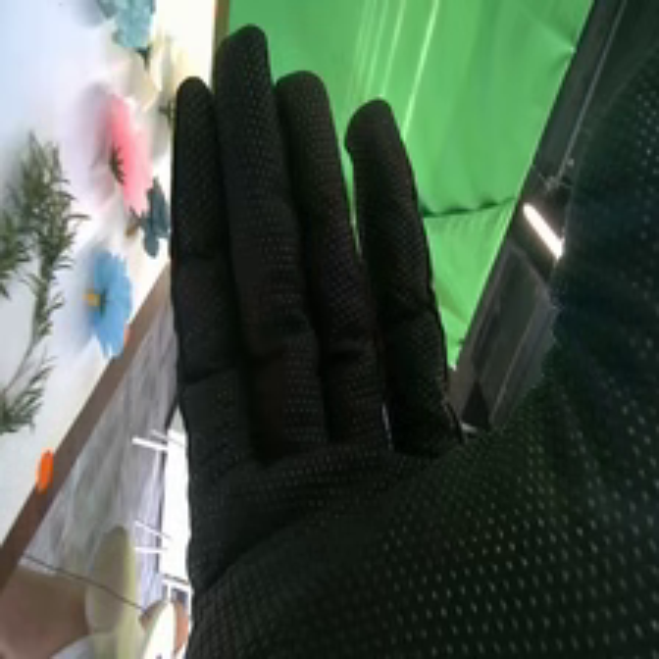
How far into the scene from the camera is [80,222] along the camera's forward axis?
0.774 ft

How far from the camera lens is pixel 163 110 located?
0.313 meters

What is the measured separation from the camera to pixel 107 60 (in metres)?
0.230

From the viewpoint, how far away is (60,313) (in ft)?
0.771

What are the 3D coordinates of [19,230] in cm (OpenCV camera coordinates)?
(-18.0, -3.1, 18.9)

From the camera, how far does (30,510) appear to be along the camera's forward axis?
0.805ft

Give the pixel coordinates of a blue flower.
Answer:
(110, 298)

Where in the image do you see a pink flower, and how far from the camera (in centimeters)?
(127, 151), 25.2 centimeters

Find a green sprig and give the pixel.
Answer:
(45, 222)

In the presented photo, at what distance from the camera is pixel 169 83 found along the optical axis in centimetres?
31.7

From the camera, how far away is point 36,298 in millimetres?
211

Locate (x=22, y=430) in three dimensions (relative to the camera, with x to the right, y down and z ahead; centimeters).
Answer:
(-20.9, 4.0, 22.2)

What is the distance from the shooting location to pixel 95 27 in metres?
0.216
